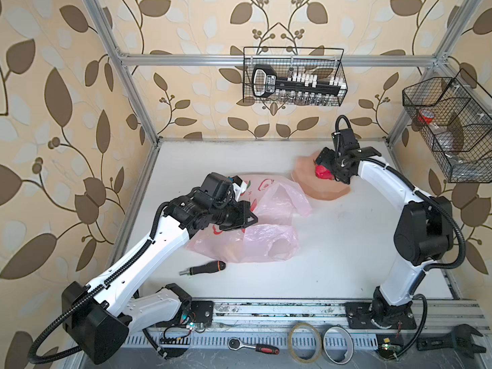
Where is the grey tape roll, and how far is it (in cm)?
(349, 340), 71.7 cm
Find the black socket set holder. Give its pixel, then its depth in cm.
(266, 82), 85.5 cm
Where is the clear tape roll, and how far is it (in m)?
(318, 337), 0.684 m
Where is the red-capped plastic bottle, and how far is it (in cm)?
(454, 153), 86.9 cm
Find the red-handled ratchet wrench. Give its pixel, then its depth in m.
(234, 343), 0.694 m
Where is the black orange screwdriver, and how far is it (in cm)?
(212, 267), 82.0 cm
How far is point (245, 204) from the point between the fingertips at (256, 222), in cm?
11.0
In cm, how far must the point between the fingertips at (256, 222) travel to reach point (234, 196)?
13.7
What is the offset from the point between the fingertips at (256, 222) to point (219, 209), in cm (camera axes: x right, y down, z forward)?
-9.1, -5.9, -11.9
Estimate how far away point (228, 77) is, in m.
1.007
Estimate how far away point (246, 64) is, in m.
0.926
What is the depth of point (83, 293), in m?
0.399
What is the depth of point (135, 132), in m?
1.122
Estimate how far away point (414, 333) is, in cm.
71.0
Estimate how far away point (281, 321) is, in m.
0.744
